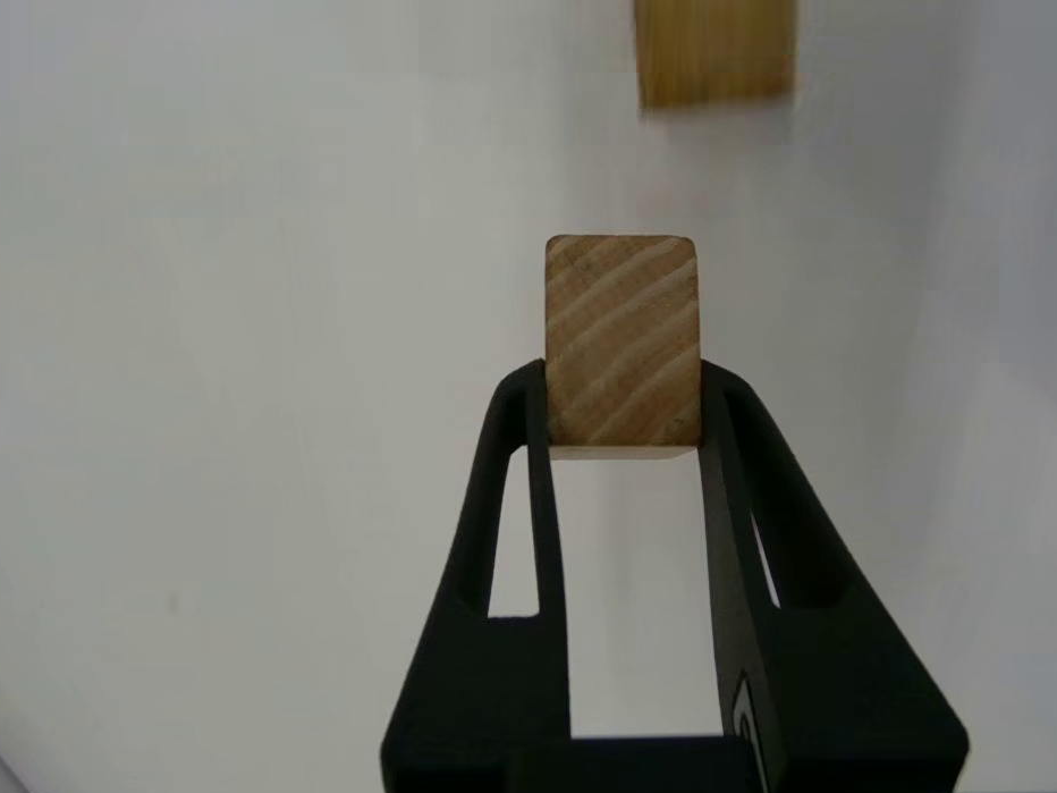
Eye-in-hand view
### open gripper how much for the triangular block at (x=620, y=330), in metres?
I'd estimate 0.025 m.

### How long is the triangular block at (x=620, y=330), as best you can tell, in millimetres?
Probably 36 mm.

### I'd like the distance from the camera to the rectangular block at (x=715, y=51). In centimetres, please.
It's roughly 13.3 cm from the lens.

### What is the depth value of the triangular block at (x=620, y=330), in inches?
Around 4.7 in.

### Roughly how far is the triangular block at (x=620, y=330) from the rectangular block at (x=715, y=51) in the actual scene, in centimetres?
It comes to 5.7 cm.

